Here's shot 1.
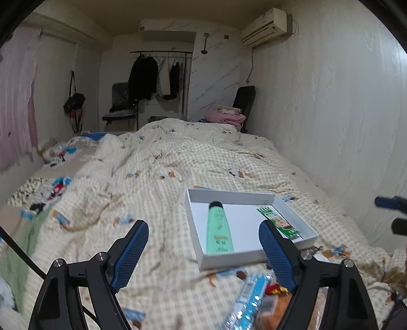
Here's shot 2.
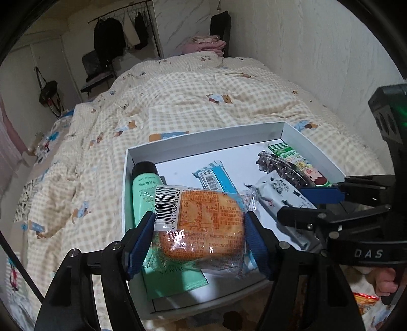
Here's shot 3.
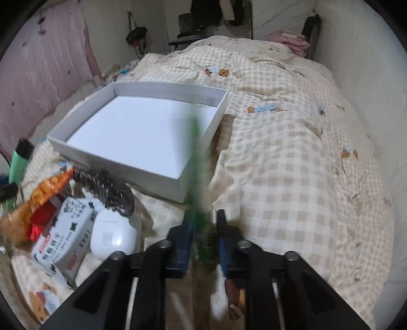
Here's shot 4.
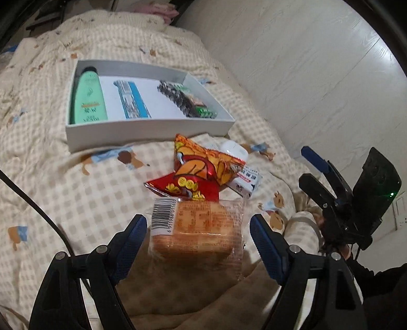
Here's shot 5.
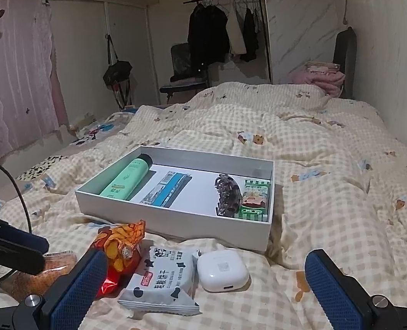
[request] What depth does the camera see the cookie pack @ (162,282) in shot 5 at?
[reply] 16 cm.
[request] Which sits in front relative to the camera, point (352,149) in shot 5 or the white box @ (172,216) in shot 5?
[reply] The white box @ (172,216) in shot 5.
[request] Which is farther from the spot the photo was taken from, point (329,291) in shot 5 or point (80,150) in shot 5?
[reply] Point (80,150) in shot 5.
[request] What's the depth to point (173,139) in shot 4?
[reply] 22 cm.
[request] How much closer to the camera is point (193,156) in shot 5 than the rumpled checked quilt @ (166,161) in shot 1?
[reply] 20 cm.
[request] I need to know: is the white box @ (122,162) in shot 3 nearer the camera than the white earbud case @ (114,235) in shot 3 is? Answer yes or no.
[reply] No.
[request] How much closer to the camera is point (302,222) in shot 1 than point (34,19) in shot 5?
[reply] 87 cm.
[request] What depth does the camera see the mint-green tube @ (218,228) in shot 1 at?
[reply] 29 cm.
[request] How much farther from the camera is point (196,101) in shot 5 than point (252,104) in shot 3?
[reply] 102 cm.
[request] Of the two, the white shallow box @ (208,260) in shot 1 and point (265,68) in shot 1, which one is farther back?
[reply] Point (265,68) in shot 1.
